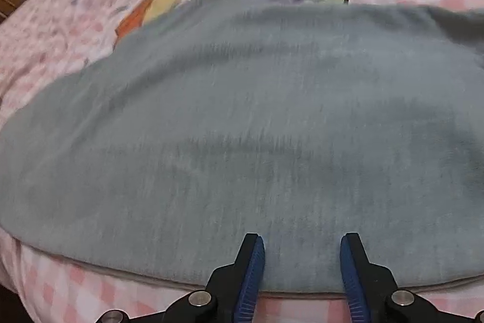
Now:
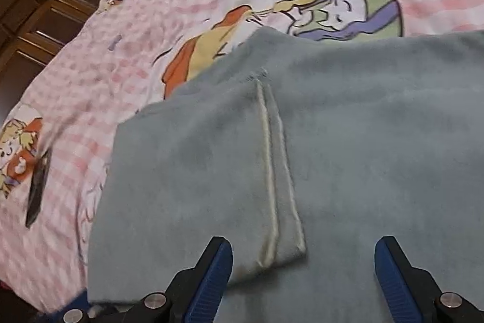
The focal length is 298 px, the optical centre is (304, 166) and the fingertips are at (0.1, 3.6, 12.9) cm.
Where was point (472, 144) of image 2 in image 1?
[398, 98]
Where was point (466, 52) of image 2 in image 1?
[404, 23]
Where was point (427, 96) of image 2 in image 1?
[359, 55]
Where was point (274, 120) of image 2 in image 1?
[210, 64]
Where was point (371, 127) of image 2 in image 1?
[301, 77]
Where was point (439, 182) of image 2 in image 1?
[361, 127]
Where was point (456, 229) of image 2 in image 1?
[375, 170]
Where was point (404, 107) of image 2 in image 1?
[335, 62]
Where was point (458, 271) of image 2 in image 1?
[375, 210]
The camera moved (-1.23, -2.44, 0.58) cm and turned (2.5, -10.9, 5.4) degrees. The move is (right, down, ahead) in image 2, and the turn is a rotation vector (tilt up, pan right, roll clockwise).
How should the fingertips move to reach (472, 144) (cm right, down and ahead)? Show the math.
In image 1: (398, 98)
Lens distortion: large, but it has little effect on this depth
Corrected for the turn = (398, 98) rotated by (-2.5, 10.9, -5.4) degrees = (457, 95)
Parallax in y = 95 - 144 = -49 px
Pixels from centre = 95 - 166 = -71 px
Depth = (focal length * move down - pixels from centre * move ahead) / parallax = (298 * (-2.44) - (-71) * 0.58) / (-49) = (-727.12 - (-41.18)) / (-49) = -685.94 / (-49) = 14.0 cm
Right of the camera ~ 8.9 cm
Down from the camera ~ -1.2 cm
Offset = (right, down, depth) - fingertips = (8.9, -1.2, 14.0) - (0.1, 3.6, 12.9) = (8.8, -4.8, 1.1) cm
Would the fingertips close on that exact spot? no
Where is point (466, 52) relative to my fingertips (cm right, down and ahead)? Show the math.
In image 1: (404, 23)
Lens distortion: too large to triangulate
Depth ~ 15.8 cm
Right of the camera ~ 10.2 cm
Down from the camera ~ -7.1 cm
Offset = (right, down, depth) - fingertips = (10.2, -7.1, 15.8) - (0.1, 3.6, 12.9) = (10.1, -10.7, 2.9) cm
Would the fingertips close on that exact spot? no
